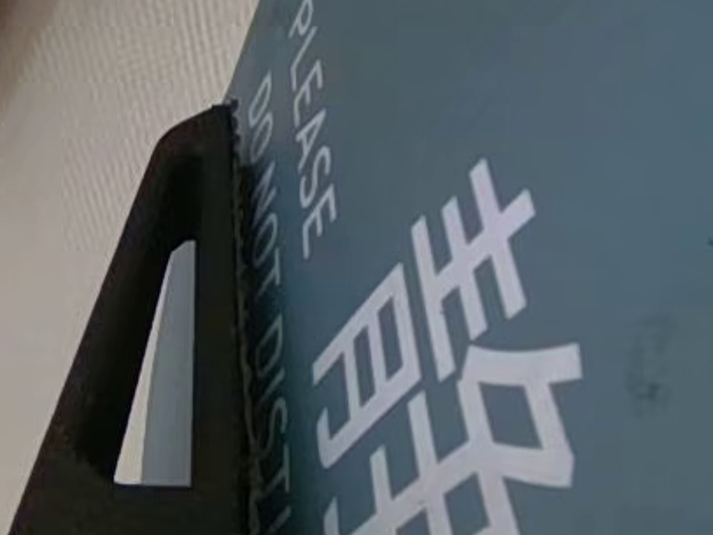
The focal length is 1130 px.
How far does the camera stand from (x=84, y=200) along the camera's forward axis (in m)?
0.21

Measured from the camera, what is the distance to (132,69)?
7.30 inches

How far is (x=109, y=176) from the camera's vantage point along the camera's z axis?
20.3cm

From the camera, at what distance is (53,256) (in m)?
0.22

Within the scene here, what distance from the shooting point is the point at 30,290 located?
227 millimetres

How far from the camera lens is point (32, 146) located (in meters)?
0.20

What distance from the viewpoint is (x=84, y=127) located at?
196mm
